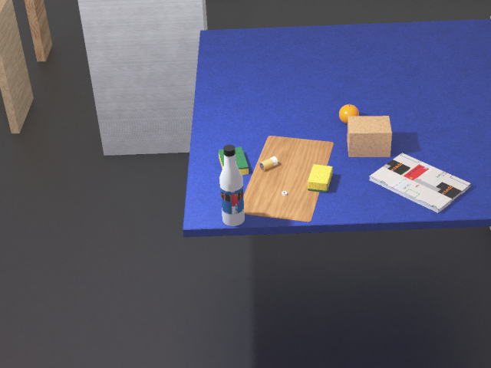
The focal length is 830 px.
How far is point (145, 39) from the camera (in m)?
3.48
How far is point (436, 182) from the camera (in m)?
2.31
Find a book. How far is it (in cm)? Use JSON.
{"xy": [420, 182], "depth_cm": 231.2}
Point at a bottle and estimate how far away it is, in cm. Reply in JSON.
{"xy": [232, 189], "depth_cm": 213.7}
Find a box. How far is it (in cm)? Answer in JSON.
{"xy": [369, 136], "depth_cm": 240.5}
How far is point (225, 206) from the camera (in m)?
2.18
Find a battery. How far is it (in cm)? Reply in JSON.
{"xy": [268, 163], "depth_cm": 240.1}
